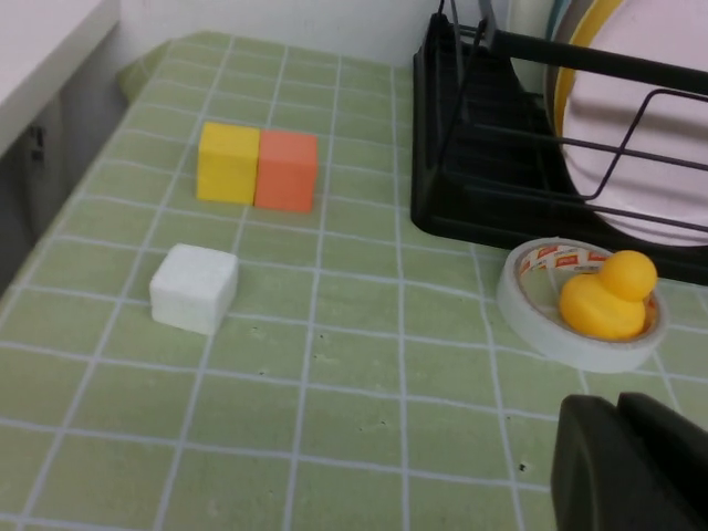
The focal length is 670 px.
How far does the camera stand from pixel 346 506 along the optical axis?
0.823 ft

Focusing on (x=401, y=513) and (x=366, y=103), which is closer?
(x=401, y=513)

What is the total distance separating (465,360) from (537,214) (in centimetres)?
11.6

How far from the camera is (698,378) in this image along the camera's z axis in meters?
0.332

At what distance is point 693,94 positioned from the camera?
34.3cm

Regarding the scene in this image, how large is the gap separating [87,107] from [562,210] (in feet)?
1.465

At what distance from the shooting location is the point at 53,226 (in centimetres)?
35.4

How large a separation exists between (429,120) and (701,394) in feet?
0.779

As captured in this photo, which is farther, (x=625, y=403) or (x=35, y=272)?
(x=35, y=272)

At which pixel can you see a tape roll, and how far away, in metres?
(531, 324), 0.330 metres

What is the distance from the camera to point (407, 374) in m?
0.306

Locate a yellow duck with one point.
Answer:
[606, 294]

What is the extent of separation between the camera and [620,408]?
0.105 metres

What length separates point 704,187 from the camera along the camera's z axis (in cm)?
40.1

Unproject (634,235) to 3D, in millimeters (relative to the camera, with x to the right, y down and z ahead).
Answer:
(170, -24, 403)

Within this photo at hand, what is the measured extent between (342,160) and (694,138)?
0.699 ft

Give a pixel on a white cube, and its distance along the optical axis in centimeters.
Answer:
(196,287), 29.4 centimeters

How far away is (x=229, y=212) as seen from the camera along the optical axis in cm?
38.3

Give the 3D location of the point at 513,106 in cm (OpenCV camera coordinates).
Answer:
(12.6, -13.0, 52.0)

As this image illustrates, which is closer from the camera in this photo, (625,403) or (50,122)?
(625,403)
